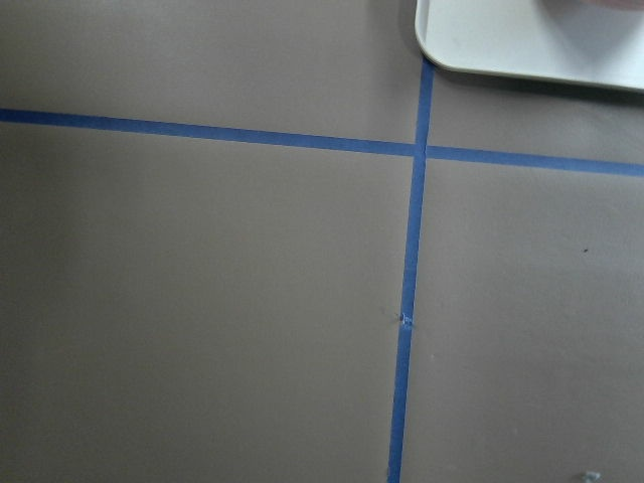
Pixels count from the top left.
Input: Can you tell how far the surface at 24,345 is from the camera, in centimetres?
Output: 35.9 cm
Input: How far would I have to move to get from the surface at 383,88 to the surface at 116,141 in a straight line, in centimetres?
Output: 21.1 cm
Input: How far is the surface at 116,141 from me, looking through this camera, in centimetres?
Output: 36.2 cm
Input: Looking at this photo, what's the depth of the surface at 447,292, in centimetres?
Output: 36.3 cm
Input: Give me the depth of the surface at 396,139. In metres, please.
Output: 0.364 m
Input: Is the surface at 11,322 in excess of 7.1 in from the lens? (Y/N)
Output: Y
